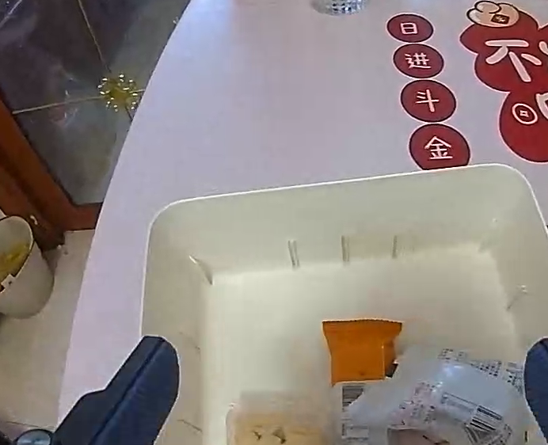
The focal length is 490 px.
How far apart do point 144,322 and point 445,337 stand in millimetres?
193

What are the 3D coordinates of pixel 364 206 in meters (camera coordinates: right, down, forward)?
(0.058, -0.010, 0.307)

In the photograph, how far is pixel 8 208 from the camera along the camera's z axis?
1.176m

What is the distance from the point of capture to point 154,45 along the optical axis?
85.5 cm

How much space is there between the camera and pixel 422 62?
47.6 cm

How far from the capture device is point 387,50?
0.497m

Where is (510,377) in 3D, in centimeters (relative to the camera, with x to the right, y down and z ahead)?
(12.8, 8.7, 23.6)

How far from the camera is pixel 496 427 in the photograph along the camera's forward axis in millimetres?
215

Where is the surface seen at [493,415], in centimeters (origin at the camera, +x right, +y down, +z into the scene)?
(11.0, 10.1, 21.9)

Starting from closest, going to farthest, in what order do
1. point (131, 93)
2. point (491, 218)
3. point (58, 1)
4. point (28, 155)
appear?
point (491, 218) → point (58, 1) → point (131, 93) → point (28, 155)

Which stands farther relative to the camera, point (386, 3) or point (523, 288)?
point (386, 3)

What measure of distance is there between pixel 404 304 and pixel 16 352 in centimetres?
117.9

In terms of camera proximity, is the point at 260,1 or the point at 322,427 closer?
the point at 322,427

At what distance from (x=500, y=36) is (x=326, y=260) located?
35.7 cm

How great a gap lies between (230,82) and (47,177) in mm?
853

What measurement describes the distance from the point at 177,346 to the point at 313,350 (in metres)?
0.090

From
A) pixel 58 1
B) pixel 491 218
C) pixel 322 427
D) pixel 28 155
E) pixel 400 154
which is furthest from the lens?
pixel 28 155

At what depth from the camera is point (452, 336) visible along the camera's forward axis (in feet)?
1.005

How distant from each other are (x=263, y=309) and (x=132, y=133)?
24.6 cm

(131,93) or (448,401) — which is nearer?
(448,401)

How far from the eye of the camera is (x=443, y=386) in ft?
0.774

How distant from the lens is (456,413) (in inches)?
8.83

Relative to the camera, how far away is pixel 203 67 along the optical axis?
0.523m
